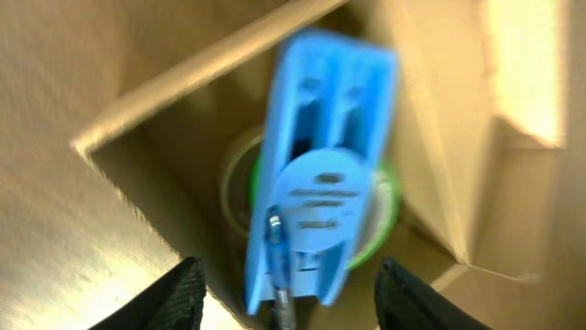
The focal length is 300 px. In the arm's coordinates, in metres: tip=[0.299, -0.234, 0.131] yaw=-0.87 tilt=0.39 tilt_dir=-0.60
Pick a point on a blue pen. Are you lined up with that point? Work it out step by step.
Blue pen: pixel (277, 241)
Spot straight below the gripper: (222, 148)
Offset right in the image ~ 0.010 m
Offset up in the image ~ -0.020 m
Image right, in the arm's axes = (cos(yaw), sin(yaw)) = (cos(-0.87), sin(-0.87)) = (0.645, -0.764)
Image up, in the arm's axes = (-sin(yaw), cos(yaw)) = (0.764, 0.645)
Move = offset right * image right + offset up * image up = 0.010 * (0.645, -0.764) + (-0.020) * (0.764, 0.645) = (-0.009, -0.021) m
Goal = tip + move = (0.299, -0.234) + (-0.009, -0.021) = (0.290, -0.255) m
Length of the move = sqrt((-0.009)**2 + (-0.021)**2) = 0.023 m
Lined up (within 0.02 m)? 0.023 >= 0.02, so no
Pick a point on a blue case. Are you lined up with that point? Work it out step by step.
Blue case: pixel (334, 81)
Spot straight below the gripper: (222, 148)
Offset right in the image ~ 0.039 m
Offset up in the image ~ 0.054 m
Image right, in the arm's axes = (cos(yaw), sin(yaw)) = (cos(-0.87), sin(-0.87)) = (0.645, -0.764)
Image up, in the arm's axes = (-sin(yaw), cos(yaw)) = (0.764, 0.645)
Move = offset right * image right + offset up * image up = 0.039 * (0.645, -0.764) + 0.054 * (0.764, 0.645) = (0.066, 0.005) m
Goal = tip + move = (0.299, -0.234) + (0.066, 0.005) = (0.365, -0.229) m
Length of the move = sqrt(0.066**2 + 0.005**2) = 0.066 m
Lined up (within 0.02 m)? 0.066 >= 0.02, so no
